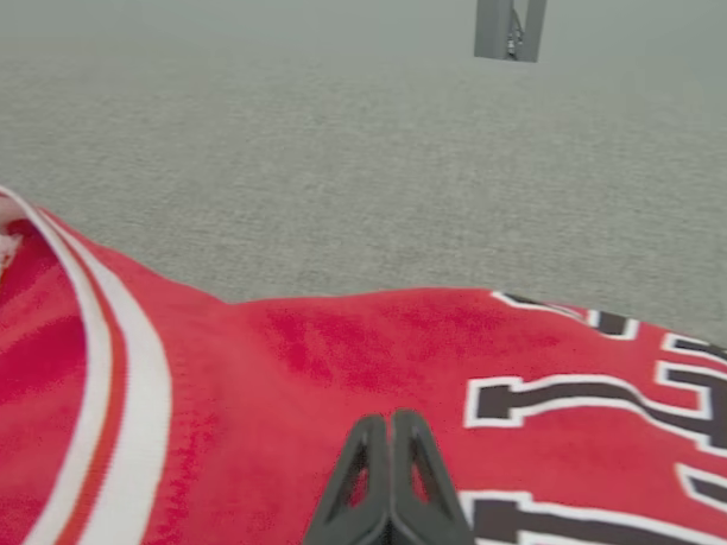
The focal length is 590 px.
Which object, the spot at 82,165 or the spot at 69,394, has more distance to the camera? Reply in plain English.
It would be the spot at 82,165.
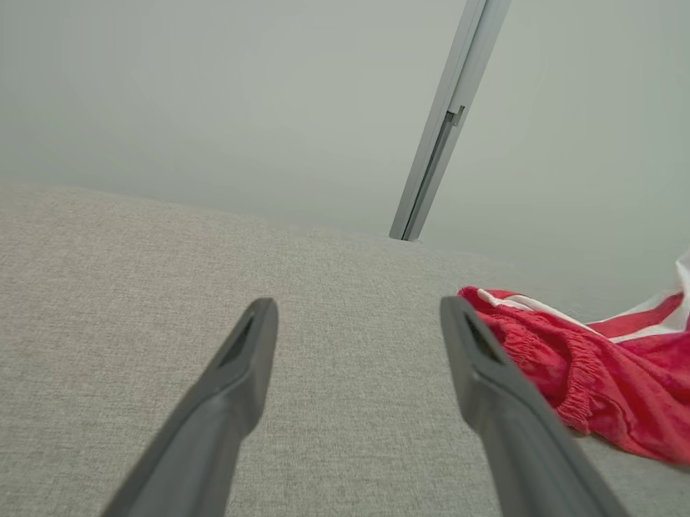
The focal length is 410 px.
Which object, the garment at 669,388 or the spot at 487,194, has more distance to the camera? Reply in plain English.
It would be the spot at 487,194.
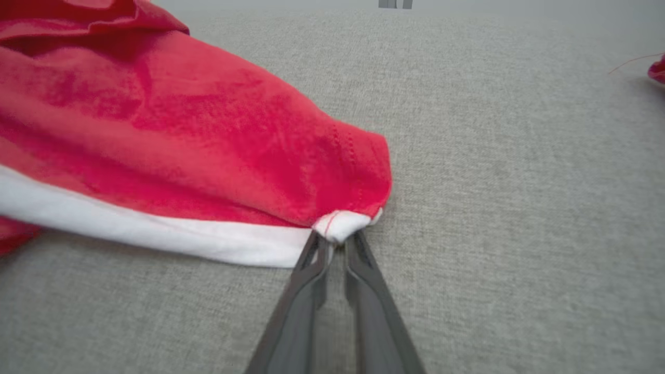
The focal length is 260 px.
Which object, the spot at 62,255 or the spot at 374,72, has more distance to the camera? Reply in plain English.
It would be the spot at 374,72.
